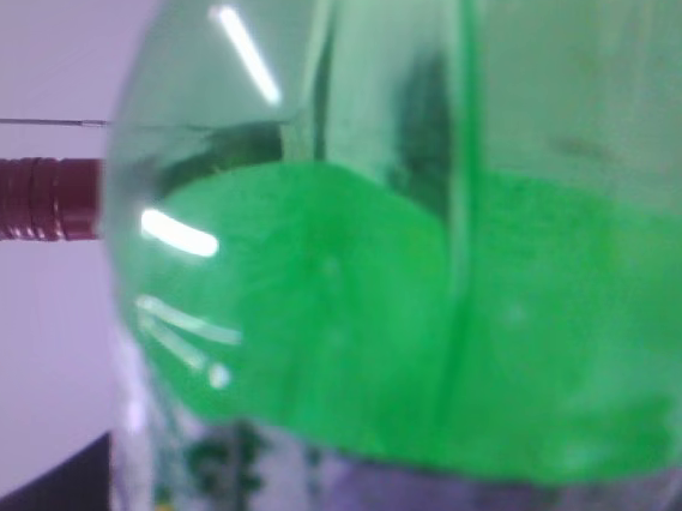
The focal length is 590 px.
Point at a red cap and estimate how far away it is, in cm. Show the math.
Pixel: (36, 199)
Edges: (36, 240), (38, 157)
Span in the image = √((38 - 36)² + (240 - 157)²) = 83 px
True span ≈ 2.9 cm
Distance = focal length × true span / span in the image = 590 × 2.9 / 83 = 20.6 cm
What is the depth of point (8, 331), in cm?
44.0
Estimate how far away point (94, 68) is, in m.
0.396
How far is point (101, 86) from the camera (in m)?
0.400
